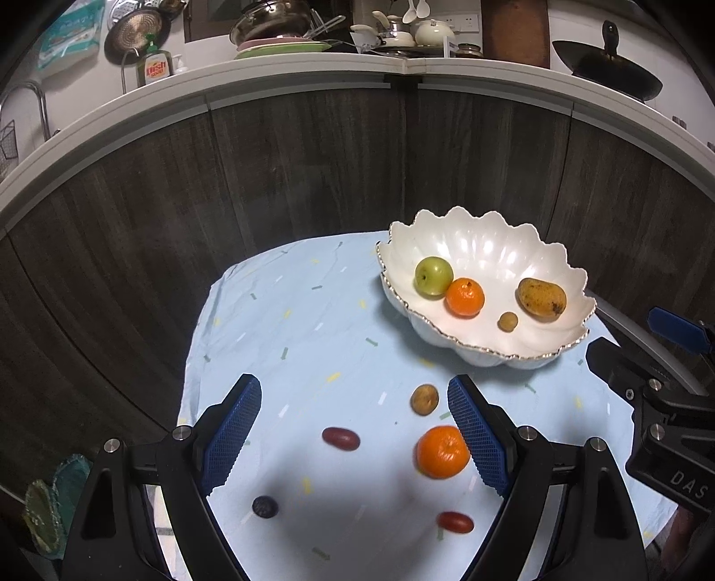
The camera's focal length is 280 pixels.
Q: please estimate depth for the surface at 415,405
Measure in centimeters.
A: approx. 23.2 centimeters
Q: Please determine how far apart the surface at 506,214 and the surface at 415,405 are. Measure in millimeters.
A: approx. 462 millimeters
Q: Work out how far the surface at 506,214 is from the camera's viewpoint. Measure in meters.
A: approx. 0.490 meters
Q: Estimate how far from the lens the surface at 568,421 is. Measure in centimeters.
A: approx. 20.1 centimeters
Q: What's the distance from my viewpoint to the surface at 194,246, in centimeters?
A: approx. 40.8 centimeters
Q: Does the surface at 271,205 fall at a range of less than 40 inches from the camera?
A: yes
